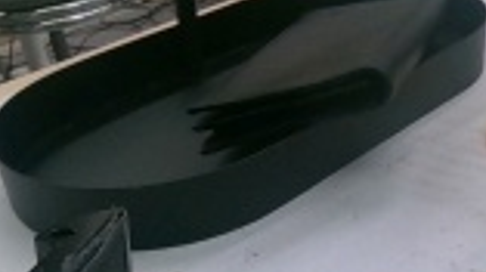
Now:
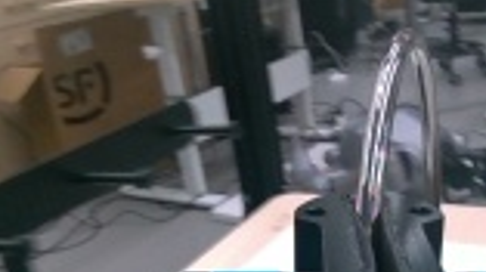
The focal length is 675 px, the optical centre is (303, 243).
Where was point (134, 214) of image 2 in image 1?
hidden
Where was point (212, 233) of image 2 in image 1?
hidden
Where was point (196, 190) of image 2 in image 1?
hidden
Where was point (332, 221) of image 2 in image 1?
moved
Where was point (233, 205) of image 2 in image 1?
hidden
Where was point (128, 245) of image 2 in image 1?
hidden
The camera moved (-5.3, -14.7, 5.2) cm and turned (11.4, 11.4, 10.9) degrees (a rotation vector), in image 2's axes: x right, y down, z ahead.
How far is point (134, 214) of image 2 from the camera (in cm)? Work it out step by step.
Match in image 1: hidden, so can't triangulate
Estimated depth ≈ 237.8 cm
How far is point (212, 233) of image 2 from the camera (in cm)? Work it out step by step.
Match in image 1: hidden, so can't triangulate
Estimated depth ≈ 214.3 cm
